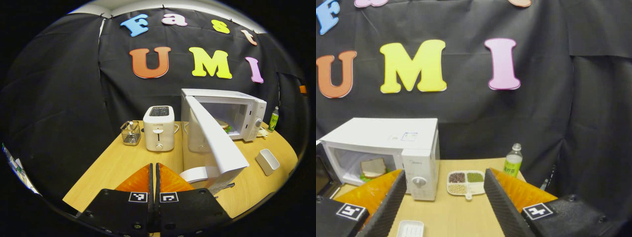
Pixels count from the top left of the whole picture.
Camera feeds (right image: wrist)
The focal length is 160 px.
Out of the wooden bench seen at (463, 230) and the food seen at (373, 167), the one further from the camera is the food.
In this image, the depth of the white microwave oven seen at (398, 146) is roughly 42.2 centimetres.
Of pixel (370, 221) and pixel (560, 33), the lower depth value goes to pixel (370, 221).
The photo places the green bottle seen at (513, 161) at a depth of 54.0 centimetres.
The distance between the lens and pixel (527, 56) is 76.6 centimetres.
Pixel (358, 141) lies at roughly 41.8 centimetres from the camera.
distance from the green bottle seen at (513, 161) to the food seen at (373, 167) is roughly 53.7 centimetres
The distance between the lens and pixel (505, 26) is 71.5 centimetres.
